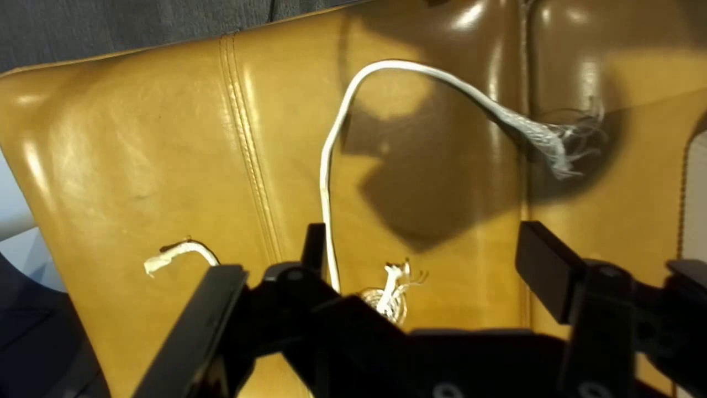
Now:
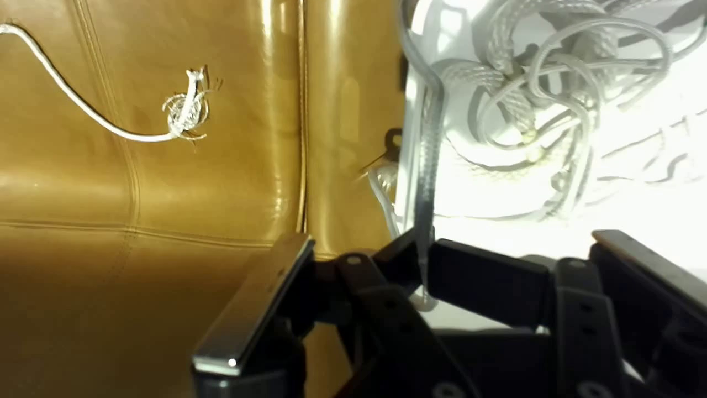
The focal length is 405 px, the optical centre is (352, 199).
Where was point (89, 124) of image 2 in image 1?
hidden
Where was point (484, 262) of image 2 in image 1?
moved
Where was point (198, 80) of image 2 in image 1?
[398, 277]
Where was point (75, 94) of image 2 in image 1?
hidden
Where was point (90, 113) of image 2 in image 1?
hidden
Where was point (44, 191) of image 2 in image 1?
out of view
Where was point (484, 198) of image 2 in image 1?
out of view
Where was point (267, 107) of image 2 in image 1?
[478, 300]
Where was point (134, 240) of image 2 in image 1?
out of view
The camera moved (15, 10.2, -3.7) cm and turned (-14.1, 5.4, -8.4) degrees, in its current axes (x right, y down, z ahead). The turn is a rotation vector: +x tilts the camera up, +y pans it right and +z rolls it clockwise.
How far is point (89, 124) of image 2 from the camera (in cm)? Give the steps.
Same point in image 1: hidden, so can't triangulate
Depth: about 43.8 cm
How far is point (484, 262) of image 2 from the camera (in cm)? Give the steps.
Same point in image 1: it moved, so can't triangulate
Depth: about 13.7 cm
